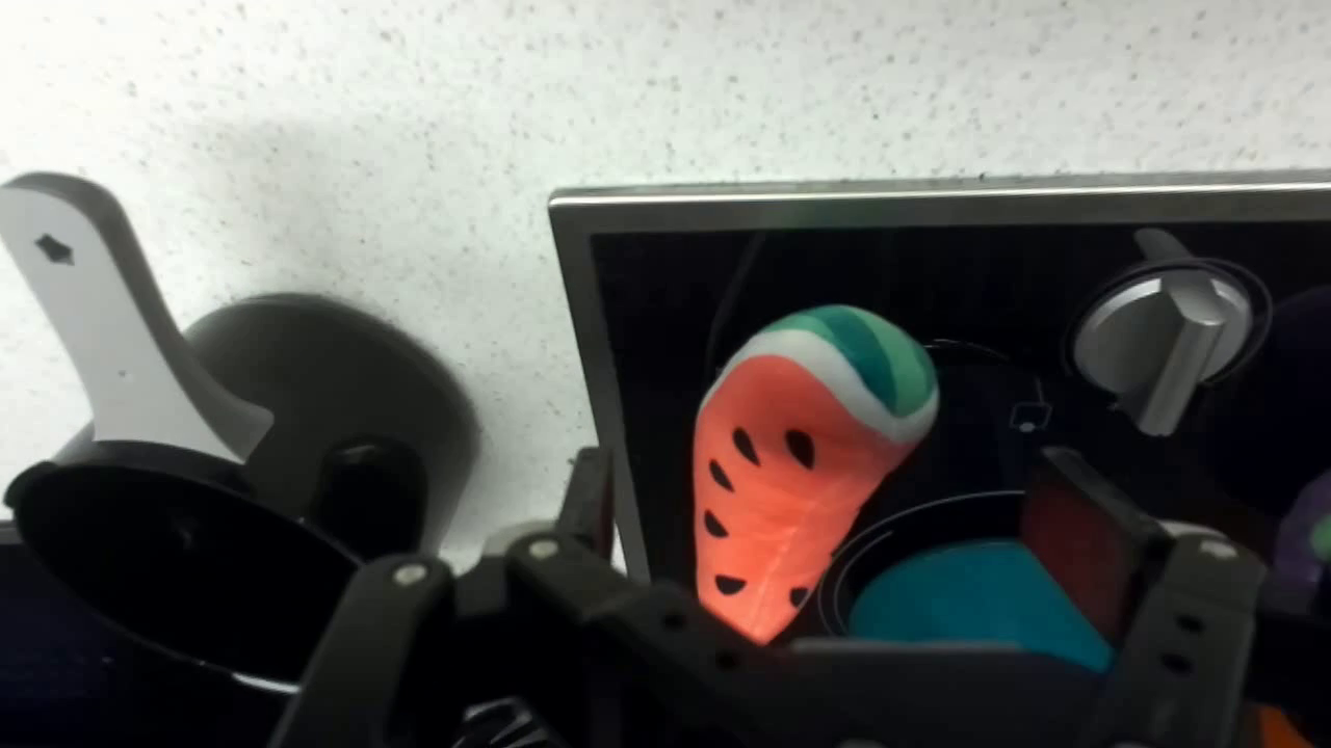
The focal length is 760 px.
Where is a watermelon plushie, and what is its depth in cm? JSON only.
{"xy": [819, 403], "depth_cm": 16.6}
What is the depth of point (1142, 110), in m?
0.17
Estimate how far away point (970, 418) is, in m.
0.24
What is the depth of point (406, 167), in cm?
21.4
